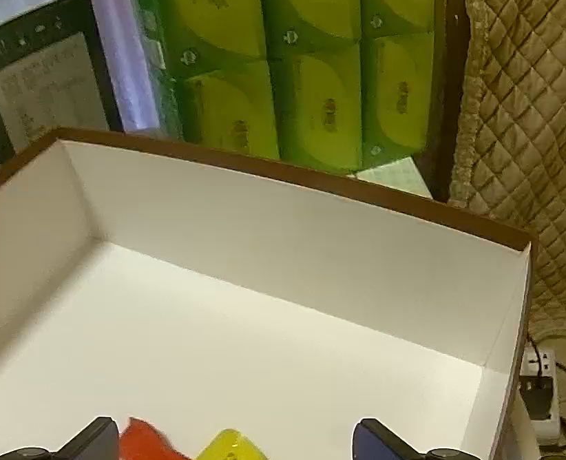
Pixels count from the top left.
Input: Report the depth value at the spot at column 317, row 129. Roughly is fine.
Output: 447 mm
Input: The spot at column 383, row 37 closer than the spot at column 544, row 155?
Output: yes
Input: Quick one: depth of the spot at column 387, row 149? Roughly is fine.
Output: 496 mm
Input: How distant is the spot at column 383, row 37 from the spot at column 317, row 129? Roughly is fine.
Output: 102 mm
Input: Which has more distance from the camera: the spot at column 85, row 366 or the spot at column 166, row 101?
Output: the spot at column 166, row 101
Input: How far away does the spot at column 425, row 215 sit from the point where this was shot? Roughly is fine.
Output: 270 mm
